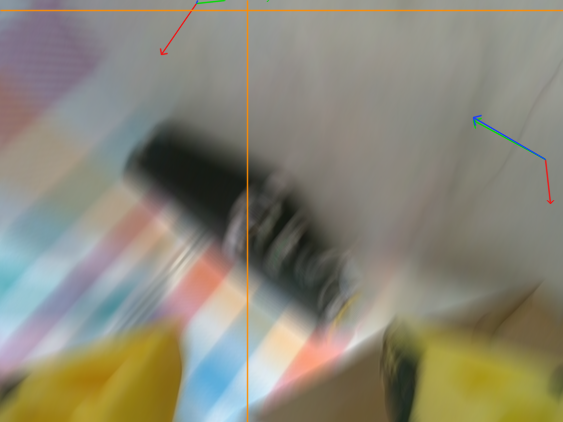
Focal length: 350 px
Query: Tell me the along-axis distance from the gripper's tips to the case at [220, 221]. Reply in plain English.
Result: The remaining forward travel before the fingers are even with the case at [220, 221] is 0.183 m.
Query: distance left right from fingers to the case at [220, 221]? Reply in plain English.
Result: The side-to-side move that centers the gripper on the case at [220, 221] is 0.049 m left.
